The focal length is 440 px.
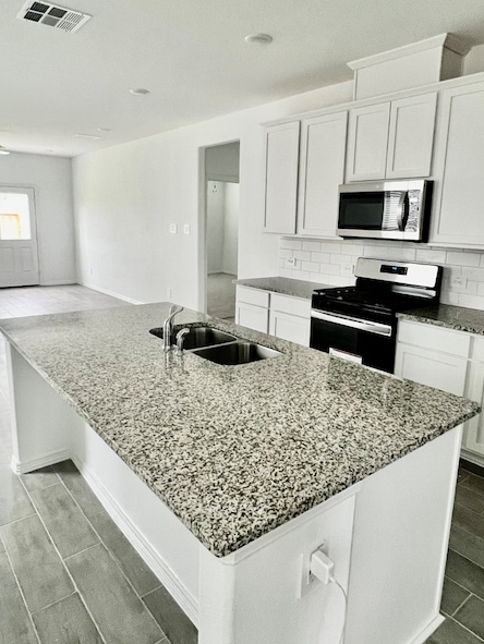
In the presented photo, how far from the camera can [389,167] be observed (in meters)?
2.98

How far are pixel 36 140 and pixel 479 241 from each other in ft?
22.2

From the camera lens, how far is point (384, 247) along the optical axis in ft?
11.4

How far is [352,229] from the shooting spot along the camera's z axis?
3.26 m

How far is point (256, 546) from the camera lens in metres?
0.92

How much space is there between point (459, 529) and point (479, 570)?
0.86ft

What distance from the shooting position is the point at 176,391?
1.46 m

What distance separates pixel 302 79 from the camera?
353cm

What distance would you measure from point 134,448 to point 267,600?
1.48 feet

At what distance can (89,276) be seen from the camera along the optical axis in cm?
876

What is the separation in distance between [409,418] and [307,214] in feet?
8.65

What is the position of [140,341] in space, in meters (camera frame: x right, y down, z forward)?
(-0.46, 0.09, 2.02)

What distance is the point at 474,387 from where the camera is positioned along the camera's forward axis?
254cm

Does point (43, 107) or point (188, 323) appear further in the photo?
point (43, 107)

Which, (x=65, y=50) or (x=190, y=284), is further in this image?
(x=190, y=284)

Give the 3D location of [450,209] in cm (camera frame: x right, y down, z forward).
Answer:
(132, -72, 273)

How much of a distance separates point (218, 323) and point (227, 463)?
52.4 inches

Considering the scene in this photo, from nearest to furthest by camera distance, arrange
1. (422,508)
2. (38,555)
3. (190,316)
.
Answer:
(422,508)
(38,555)
(190,316)

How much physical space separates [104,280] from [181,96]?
472 centimetres

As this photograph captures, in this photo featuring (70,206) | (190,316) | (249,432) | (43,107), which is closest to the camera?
(249,432)

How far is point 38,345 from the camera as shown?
75.8 inches

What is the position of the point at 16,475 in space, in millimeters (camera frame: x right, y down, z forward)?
(-1295, 878, 2591)

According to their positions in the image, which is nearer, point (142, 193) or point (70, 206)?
point (142, 193)
